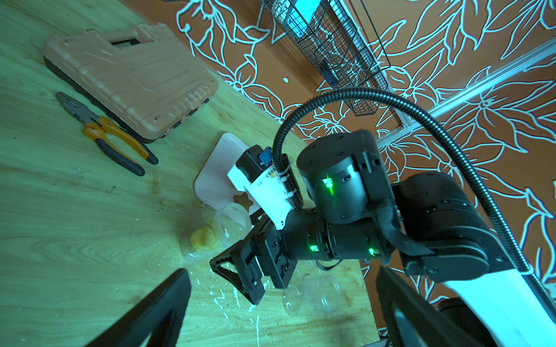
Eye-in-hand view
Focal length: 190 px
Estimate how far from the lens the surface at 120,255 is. Roughly 0.282 metres.
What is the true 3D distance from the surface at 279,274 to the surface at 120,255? Roughly 0.244 metres.
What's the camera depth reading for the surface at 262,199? Roughly 0.219 metres.
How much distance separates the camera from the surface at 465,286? Roughly 0.156 metres.
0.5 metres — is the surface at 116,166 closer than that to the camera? Yes.
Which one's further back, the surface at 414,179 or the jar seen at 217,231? The jar seen at 217,231.
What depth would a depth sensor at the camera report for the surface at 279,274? Roughly 0.208 metres.
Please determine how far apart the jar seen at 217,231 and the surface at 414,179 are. Roughly 0.256 metres.
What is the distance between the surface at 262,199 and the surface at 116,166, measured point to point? Roughly 0.279 metres.
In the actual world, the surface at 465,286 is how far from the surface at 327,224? Roughly 0.115 metres.
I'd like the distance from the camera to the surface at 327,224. Roughly 0.189 metres.
